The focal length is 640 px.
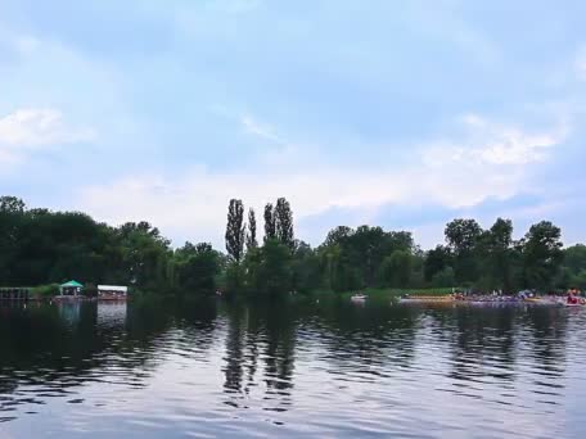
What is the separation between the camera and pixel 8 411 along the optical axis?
22568 millimetres

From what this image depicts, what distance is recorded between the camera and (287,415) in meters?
23.1

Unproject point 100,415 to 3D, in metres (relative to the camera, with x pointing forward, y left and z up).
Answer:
(22.42, 6.82, -6.96)

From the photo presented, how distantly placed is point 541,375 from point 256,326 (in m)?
34.9

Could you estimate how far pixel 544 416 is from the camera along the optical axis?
2367cm

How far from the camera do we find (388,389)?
93.0ft

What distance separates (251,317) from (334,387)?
165 ft

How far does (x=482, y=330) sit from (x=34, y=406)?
46.9 metres

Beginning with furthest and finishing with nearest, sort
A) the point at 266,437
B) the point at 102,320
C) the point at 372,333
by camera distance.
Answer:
1. the point at 102,320
2. the point at 372,333
3. the point at 266,437

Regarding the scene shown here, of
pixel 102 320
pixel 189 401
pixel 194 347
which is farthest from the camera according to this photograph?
pixel 102 320

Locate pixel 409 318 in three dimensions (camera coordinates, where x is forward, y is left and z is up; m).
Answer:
(77.55, -14.08, -12.09)

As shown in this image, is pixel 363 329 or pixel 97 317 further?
pixel 97 317

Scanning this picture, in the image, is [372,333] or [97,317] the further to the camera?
[97,317]

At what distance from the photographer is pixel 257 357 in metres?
39.1

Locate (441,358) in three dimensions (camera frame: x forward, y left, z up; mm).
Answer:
(39452, -9134, -8600)

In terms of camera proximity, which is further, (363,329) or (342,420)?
(363,329)

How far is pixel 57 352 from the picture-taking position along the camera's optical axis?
39.7 m

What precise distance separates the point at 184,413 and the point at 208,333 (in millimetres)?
32810

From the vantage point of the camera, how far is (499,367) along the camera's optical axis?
35.8 metres

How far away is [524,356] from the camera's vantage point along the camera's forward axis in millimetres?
41343

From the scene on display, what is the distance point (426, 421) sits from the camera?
2246 cm

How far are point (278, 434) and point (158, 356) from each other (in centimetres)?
1995

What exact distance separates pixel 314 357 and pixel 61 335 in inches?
916
